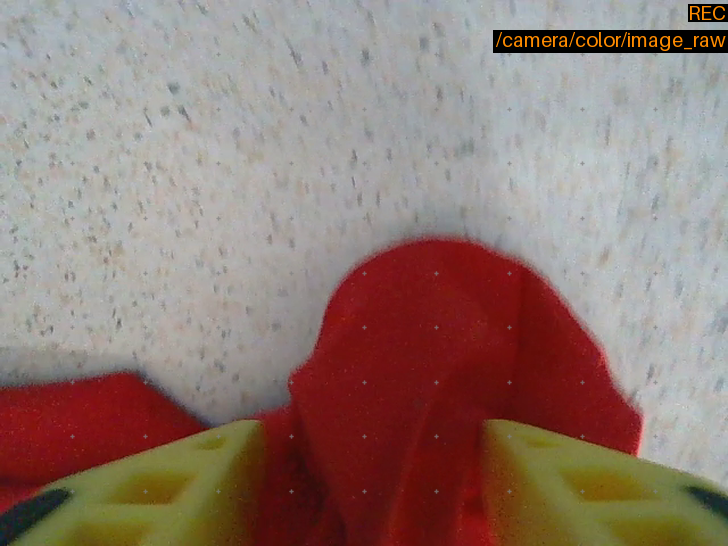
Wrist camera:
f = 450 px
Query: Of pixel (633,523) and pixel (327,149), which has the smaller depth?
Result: pixel (633,523)
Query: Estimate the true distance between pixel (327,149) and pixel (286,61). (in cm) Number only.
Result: 3.4
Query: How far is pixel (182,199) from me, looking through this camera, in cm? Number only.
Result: 16.7
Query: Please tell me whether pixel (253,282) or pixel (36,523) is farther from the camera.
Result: pixel (253,282)
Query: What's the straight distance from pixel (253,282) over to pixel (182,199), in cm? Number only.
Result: 4.1
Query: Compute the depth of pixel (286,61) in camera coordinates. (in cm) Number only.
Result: 15.7
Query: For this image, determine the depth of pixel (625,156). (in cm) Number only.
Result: 14.5
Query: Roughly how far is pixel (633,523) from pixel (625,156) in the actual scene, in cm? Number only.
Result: 12.4
